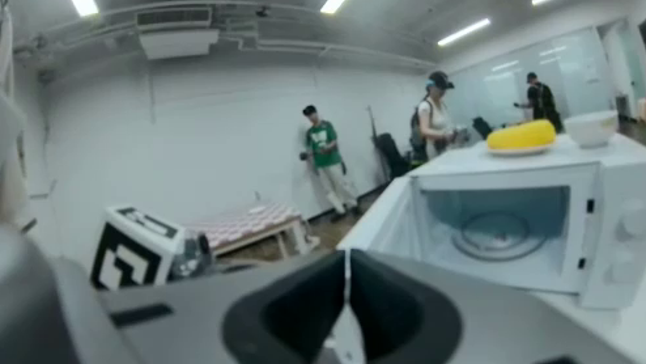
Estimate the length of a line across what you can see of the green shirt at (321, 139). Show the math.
Physical span ≈ 64.1 cm
Opposite edges: (316, 124), (330, 165)
Span in the image = √((330 - 316)² + (165 - 124)²) = 43 px
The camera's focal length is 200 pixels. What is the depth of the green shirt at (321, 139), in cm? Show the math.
Distance from the camera = focal length · physical span / span in the image = 200 · 64.1 / 43 = 298.1 cm
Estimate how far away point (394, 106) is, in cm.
461.4
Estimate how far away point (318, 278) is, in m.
0.081
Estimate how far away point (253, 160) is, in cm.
274.8
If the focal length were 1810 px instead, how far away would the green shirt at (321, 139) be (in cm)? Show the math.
Distance from the camera = focal length · physical span / span in the image = 1810 · 64.1 / 43 = 2698.2 cm
